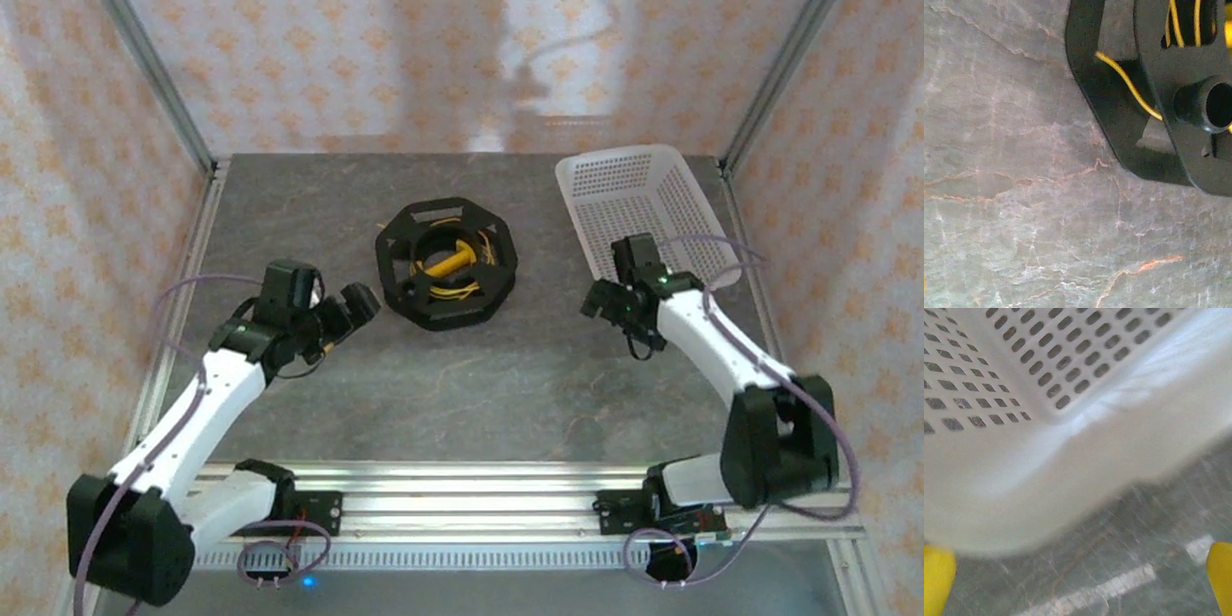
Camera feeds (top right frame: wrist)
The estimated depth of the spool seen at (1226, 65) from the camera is 217 mm.
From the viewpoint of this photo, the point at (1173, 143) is 199 mm away.
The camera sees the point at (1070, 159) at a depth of 241 mm.
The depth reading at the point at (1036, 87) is 222 mm.
